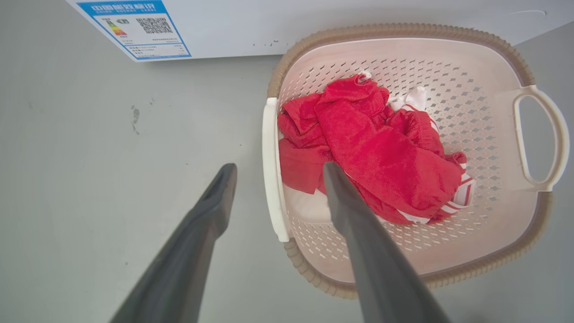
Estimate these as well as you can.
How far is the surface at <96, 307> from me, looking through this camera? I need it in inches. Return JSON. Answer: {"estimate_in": 11.9}
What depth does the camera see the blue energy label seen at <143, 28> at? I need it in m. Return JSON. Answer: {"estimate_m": 0.238}
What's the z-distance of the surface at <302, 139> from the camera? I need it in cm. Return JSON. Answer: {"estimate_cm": 31.9}
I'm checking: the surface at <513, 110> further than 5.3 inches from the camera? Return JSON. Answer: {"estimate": true}
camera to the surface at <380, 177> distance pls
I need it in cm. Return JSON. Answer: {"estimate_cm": 30.0}
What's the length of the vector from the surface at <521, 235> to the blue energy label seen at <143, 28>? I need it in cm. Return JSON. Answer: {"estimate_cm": 49.1}
